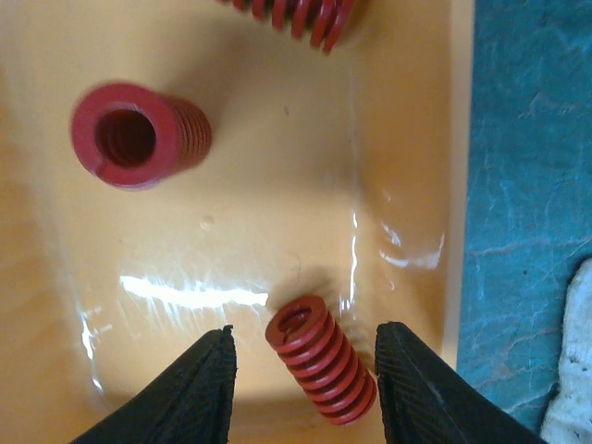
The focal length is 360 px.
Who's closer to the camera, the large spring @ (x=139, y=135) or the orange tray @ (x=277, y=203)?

It's the large spring.

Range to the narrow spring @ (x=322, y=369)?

I'd say 149 mm.

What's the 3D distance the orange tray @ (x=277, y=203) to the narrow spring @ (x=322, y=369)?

Straight line: 73 mm.

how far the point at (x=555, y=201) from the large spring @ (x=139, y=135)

Around 184 mm.

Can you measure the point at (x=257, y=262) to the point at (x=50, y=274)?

It comes to 91 mm.

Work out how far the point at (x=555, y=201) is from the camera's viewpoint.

It's roughly 169 mm from the lens.

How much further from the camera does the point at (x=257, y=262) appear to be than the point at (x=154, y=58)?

26 mm.

